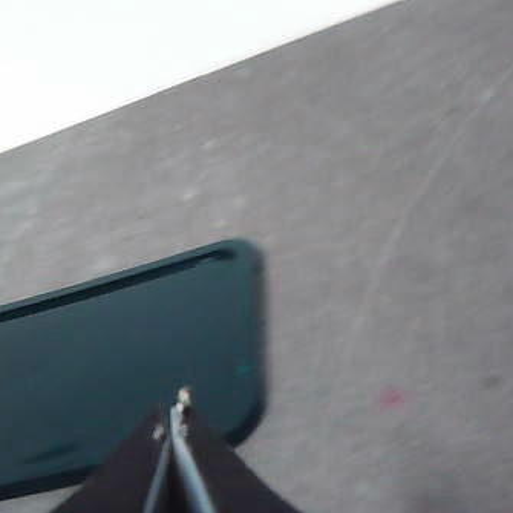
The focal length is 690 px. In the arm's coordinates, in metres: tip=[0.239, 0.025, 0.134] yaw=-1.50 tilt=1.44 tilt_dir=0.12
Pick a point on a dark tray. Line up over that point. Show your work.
Dark tray: pixel (54, 375)
Spot straight below the gripper: below the picture
Offset right in the picture ≈ -0.111 m
Offset up in the picture ≈ 0.216 m
Picture right, in the arm's axes = (cos(yaw), sin(yaw)) = (cos(-1.50), sin(-1.50)) = (0.071, -0.997)
Picture up, in the arm's axes = (-sin(yaw), cos(yaw)) = (0.997, 0.071)
Move = offset right × picture right + offset up × picture up = -0.111 × (0.071, -0.997) + 0.216 × (0.997, 0.071) = (0.207, 0.126) m
Target = tip + move = (0.239, 0.025) + (0.207, 0.126) = (0.446, 0.151) m
Length of the move = √(0.207² + 0.126²) = 0.242 m
Lined up already (within 0.02 m)? 0.242 ≥ 0.02, so no
